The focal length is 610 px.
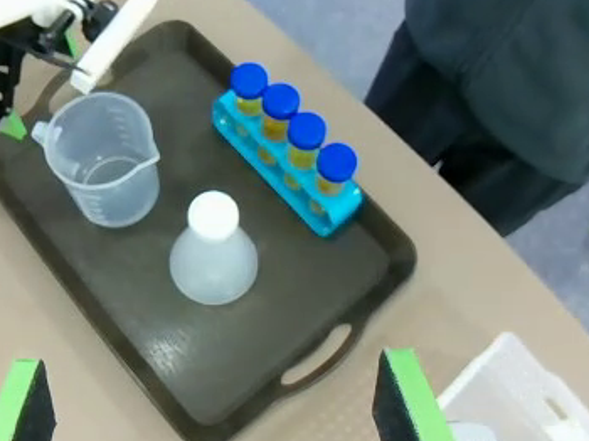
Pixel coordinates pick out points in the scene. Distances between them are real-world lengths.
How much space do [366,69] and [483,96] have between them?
115.3cm

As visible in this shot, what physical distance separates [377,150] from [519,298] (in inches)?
8.70

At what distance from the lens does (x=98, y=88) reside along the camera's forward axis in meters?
0.648

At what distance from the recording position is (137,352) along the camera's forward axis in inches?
21.66

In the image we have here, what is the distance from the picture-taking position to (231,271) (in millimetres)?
523

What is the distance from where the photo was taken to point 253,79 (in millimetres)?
541

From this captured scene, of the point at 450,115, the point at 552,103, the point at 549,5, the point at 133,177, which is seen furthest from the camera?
the point at 450,115

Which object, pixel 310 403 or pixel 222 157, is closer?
pixel 310 403

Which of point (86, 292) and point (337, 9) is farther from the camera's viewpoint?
point (337, 9)

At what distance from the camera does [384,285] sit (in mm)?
597

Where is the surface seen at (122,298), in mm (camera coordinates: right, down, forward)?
(-164, 76, 569)

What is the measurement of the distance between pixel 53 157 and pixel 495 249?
0.456 m

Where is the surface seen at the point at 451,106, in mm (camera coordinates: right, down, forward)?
(208, -145, 774)

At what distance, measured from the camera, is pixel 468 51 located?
0.662 metres

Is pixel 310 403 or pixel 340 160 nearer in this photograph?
pixel 340 160

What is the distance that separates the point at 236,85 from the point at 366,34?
1.401 m

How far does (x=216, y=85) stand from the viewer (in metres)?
0.666

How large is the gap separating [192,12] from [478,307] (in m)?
0.470

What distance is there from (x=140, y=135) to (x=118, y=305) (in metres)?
0.164

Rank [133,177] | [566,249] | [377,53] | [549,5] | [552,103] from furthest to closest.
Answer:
[377,53]
[566,249]
[552,103]
[549,5]
[133,177]

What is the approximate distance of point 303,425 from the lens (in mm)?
552

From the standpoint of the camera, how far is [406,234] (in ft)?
1.950

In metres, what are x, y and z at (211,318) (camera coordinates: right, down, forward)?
(-0.078, 0.094, 0.574)
